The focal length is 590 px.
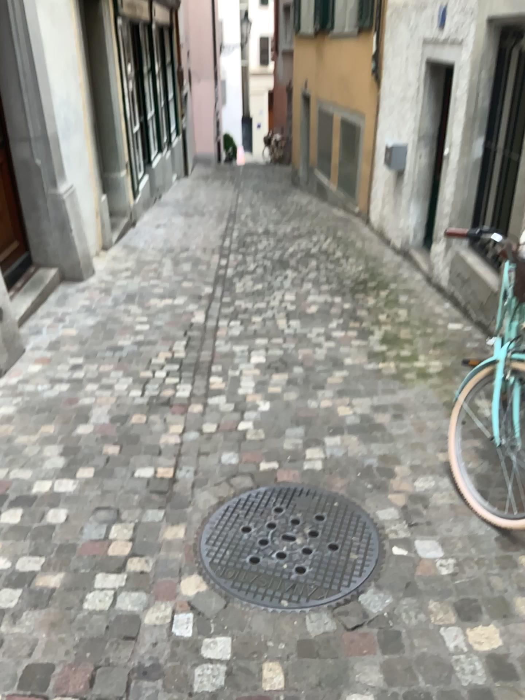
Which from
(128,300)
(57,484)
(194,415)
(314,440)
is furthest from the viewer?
(128,300)

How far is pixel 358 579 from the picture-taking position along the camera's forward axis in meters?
2.07

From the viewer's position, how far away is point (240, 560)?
7.13 ft

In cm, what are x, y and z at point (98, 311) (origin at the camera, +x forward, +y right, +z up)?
(478, -132, 25)

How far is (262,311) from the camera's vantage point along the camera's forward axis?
480cm

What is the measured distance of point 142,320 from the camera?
4586 mm

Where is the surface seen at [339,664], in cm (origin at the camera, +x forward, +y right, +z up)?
(173, 23, -94)

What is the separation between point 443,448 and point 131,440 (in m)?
1.52

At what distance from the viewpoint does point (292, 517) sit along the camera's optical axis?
2.41 m

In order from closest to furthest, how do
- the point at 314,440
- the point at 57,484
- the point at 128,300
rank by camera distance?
the point at 57,484
the point at 314,440
the point at 128,300

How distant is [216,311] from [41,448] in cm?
218

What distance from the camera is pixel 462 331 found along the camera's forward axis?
14.0 feet

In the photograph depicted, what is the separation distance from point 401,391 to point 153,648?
209 centimetres

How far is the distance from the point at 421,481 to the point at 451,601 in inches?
27.1

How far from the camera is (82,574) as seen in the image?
2.10 metres

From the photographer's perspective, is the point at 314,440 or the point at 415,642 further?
the point at 314,440

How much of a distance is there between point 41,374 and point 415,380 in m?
2.29

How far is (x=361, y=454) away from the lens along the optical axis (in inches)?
111

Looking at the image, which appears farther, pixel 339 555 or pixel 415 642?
pixel 339 555

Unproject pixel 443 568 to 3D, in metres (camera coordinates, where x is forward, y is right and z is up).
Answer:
(2.09, 0.64, -0.80)

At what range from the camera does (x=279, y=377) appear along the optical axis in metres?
3.64

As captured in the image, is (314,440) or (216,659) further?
(314,440)

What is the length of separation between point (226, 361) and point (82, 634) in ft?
7.24
